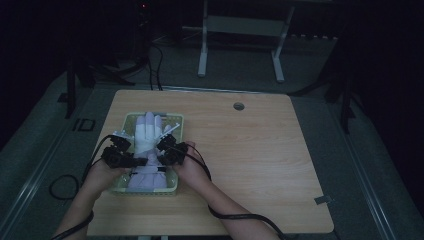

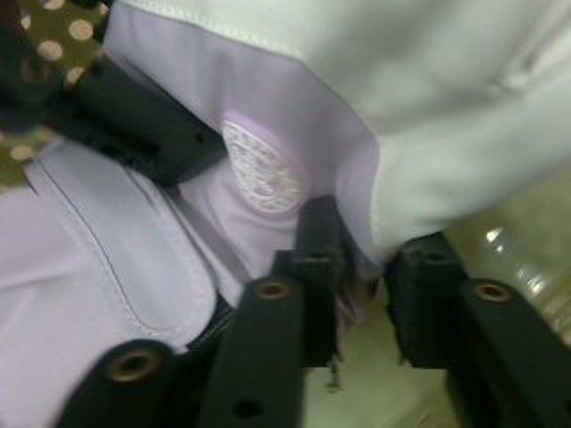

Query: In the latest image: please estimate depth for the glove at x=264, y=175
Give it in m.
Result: approx. 0.090 m
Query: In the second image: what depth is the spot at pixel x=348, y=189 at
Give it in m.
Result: approx. 0.091 m
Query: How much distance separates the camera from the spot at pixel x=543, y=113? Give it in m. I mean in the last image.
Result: approx. 0.079 m
